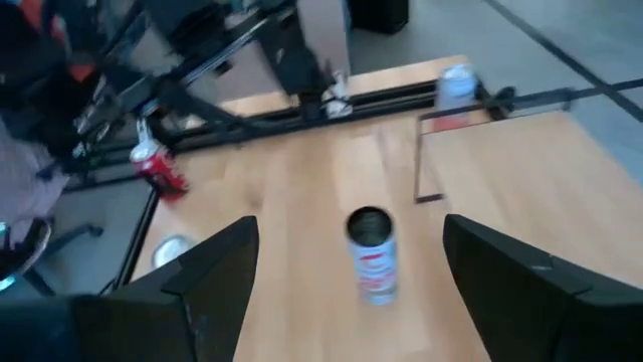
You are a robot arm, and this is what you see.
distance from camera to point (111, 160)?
The camera is 81 centimeters from point (111, 160).
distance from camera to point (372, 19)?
The camera is 270 centimeters from point (372, 19).
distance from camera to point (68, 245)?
The camera is 177 centimeters from point (68, 245).
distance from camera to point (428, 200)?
The camera is 56 centimeters from point (428, 200).
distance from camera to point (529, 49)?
The camera is 210 centimeters from point (529, 49).
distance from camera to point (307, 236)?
The camera is 56 centimeters from point (307, 236).
